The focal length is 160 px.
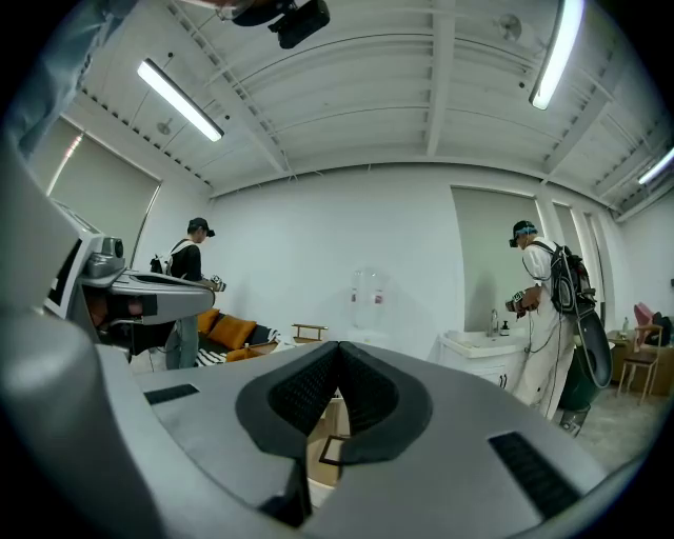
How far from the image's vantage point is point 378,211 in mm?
1686

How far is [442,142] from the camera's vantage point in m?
1.40

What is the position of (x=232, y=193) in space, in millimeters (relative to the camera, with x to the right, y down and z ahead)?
(-2075, -1395, 2633)

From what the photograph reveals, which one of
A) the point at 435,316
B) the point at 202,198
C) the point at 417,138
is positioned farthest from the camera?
the point at 202,198

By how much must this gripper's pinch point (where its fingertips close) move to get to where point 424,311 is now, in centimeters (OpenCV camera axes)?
(79.8, 37.5, 121.4)

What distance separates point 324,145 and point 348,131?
369 mm

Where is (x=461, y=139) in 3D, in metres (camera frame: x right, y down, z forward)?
(1.424, -1.442, 1.270)

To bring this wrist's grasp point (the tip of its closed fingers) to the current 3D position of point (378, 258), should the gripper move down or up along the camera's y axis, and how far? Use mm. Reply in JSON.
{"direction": "up", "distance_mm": 112}

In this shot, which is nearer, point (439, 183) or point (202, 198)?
point (439, 183)

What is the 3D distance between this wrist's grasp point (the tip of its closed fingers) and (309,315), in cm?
161.5

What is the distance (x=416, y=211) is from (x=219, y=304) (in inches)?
113.80

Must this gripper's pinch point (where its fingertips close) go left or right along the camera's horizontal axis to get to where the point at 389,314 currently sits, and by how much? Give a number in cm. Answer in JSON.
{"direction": "right", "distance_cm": 47.9}

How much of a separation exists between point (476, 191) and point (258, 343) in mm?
3112

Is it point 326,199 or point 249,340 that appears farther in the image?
point 326,199

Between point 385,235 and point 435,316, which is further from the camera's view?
point 385,235

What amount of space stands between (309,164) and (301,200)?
0.51 metres

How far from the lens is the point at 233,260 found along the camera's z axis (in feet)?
7.01

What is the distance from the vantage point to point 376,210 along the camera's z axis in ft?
5.56

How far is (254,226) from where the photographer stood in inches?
85.54

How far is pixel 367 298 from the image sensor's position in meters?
1.15

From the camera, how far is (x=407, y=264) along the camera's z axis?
4.822 feet

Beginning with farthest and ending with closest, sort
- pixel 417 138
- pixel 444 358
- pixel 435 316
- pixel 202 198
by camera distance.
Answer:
1. pixel 202 198
2. pixel 417 138
3. pixel 435 316
4. pixel 444 358

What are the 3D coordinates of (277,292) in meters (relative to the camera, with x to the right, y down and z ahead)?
(-0.714, 0.327, 1.790)

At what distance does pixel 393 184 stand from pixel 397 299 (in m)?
1.31

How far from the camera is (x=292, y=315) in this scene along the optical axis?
167.0cm

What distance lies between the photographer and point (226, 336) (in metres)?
1.48

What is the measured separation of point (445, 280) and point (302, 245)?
1565 millimetres
